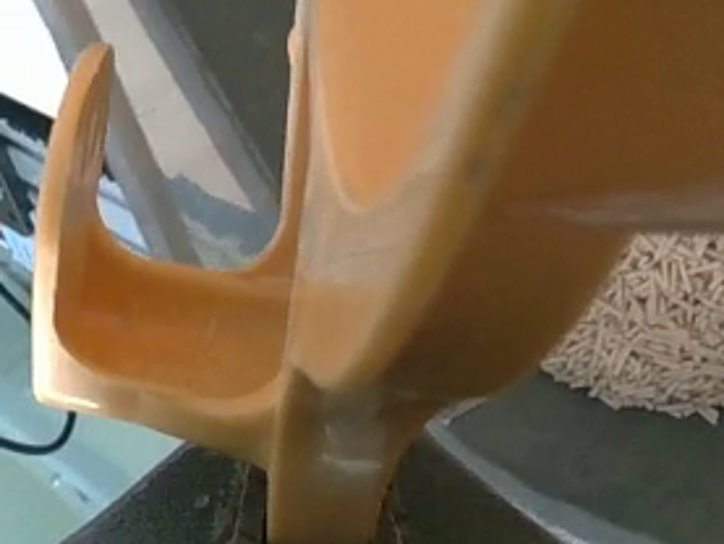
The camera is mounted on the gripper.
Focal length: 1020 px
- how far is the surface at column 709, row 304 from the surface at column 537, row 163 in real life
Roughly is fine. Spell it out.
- eighteen centimetres
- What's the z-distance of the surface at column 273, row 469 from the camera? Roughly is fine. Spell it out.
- nine centimetres
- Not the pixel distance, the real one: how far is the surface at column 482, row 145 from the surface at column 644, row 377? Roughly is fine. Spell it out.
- twenty centimetres
